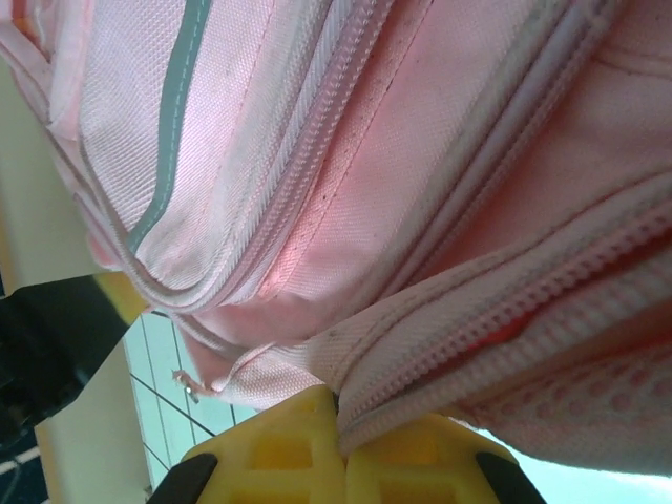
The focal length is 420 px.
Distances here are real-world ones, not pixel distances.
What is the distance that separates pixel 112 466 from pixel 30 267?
0.975ft

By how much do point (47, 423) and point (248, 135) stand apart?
23.62 inches

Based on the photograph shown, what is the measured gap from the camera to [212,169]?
129 mm

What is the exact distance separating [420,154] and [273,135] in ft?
0.125

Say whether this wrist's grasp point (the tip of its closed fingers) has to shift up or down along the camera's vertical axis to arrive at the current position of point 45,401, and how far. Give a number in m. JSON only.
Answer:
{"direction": "down", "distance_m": 0.037}

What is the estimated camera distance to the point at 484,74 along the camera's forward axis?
0.080 meters

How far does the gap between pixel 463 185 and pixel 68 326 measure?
214 mm

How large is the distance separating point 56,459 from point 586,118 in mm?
689

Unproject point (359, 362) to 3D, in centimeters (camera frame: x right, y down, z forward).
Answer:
(0.5, 2.1, 8.2)

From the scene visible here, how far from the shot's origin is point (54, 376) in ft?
0.682

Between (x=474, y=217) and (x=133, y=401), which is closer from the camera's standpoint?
(x=474, y=217)

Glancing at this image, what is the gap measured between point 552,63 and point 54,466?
2.280 ft

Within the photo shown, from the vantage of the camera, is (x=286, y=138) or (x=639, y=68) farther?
(x=286, y=138)

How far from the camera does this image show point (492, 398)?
71 mm

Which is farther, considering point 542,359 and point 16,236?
point 16,236

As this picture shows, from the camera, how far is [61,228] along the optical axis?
537 mm

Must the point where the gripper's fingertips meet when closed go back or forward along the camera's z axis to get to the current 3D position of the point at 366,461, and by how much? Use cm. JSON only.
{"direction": "back", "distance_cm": 3.2}

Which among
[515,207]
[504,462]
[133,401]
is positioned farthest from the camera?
[133,401]

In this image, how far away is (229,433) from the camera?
0.070 metres

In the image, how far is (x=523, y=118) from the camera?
7.8cm

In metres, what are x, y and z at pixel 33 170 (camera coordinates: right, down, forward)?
(-0.383, -0.109, 0.519)

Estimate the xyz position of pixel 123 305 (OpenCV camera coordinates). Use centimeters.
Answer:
(-11.9, 2.7, 23.1)

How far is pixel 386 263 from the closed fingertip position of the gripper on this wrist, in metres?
0.035

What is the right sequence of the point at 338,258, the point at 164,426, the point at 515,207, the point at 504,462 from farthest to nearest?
the point at 164,426 → the point at 338,258 → the point at 515,207 → the point at 504,462

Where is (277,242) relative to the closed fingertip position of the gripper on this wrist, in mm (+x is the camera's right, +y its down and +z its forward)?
(-19, -39, 26)

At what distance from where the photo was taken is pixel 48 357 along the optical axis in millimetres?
207

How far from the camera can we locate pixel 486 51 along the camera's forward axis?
0.079m
